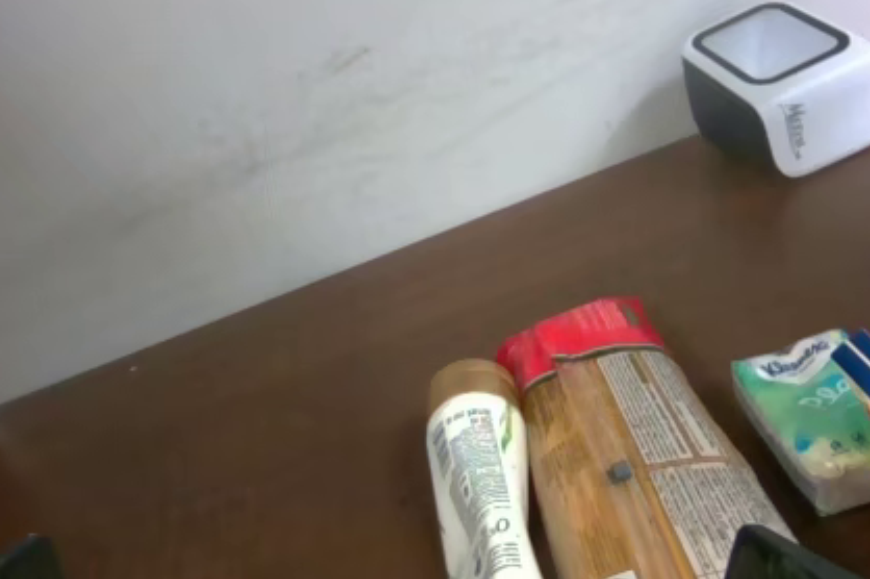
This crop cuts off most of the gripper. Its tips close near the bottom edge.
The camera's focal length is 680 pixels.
To be in line with the teal packet, the fingertips should slide 0.163 m right.
The teal packet lies ahead of the gripper tips, along the gripper axis, by 0.159 m.
